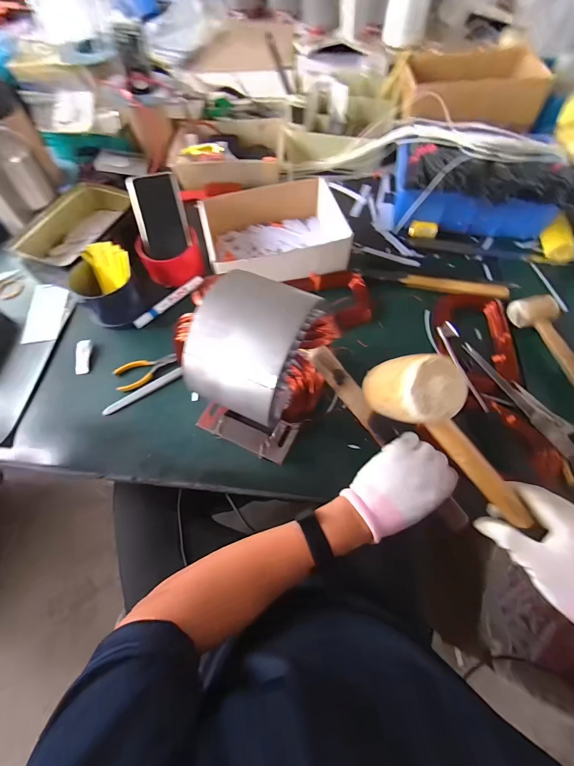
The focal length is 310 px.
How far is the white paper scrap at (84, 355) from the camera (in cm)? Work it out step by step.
Edge pixels: (85, 339), (82, 375)
True span across the view ≈ 5.9 cm
Apparent span = sqrt((85 - 82)^2 + (375 - 339)^2) = 36 px
Distance = focal length * true span / apparent span = 310 * 5.9 / 36 = 50.8 cm
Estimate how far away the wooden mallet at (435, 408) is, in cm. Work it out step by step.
Edge pixels: (363, 381), (536, 525)
True span across the view ≈ 21.0 cm
Apparent span = sqrt((536 - 363)^2 + (525 - 381)^2) = 225 px
Distance = focal length * true span / apparent span = 310 * 21.0 / 225 = 28.9 cm
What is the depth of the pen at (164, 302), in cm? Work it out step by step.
Edge pixels: (135, 327), (201, 277)
True span across the view ≈ 15.0 cm
Apparent span = sqrt((201 - 135)^2 + (327 - 277)^2) = 83 px
Distance = focal length * true span / apparent span = 310 * 15.0 / 83 = 56.0 cm
